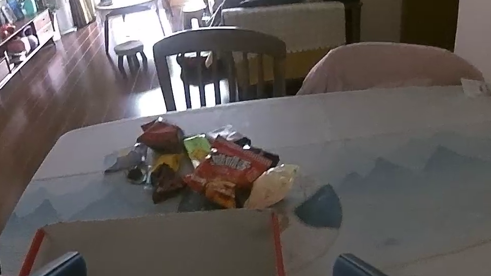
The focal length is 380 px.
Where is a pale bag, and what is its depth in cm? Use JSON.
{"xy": [273, 184], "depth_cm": 53.6}
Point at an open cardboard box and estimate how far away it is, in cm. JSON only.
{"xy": [168, 254], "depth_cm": 43.8}
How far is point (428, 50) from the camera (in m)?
0.859
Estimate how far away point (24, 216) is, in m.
0.603
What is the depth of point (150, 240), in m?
0.426
